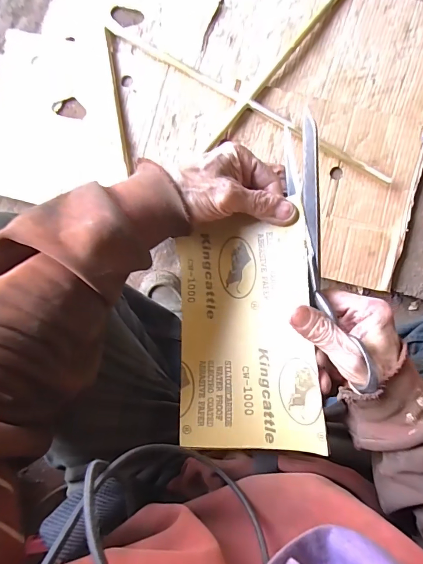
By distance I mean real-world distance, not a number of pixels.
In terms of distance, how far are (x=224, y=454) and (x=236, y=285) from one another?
0.531 feet

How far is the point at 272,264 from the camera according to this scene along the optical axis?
1.071 ft

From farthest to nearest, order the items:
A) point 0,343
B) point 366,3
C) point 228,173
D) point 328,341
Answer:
point 366,3, point 228,173, point 328,341, point 0,343

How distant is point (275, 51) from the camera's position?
670 mm

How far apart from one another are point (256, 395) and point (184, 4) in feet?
2.36

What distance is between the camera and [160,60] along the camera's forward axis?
67.6 cm

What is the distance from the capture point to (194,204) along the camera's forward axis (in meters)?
0.30

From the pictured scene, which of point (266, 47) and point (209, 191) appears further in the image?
point (266, 47)

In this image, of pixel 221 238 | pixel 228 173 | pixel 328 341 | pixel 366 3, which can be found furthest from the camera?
pixel 366 3

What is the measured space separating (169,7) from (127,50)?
0.364 feet

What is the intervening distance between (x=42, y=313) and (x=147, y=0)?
69.7 centimetres

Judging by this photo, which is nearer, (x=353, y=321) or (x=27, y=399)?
(x=27, y=399)

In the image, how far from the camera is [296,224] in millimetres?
315

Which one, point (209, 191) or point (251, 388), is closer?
point (209, 191)

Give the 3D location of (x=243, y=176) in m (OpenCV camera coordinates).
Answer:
(0.028, -0.094, 0.324)

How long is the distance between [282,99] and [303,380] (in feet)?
1.78

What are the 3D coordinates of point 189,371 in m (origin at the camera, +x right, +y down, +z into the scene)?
(-0.022, 0.089, 0.354)

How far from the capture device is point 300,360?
31.3 centimetres

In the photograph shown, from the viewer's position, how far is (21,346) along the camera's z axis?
25.1 centimetres

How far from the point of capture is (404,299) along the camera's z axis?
65.4cm

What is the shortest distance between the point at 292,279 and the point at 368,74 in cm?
54.4

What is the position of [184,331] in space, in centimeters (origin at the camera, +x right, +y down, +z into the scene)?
(-2.7, 5.1, 36.7)

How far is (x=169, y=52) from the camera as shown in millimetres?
677
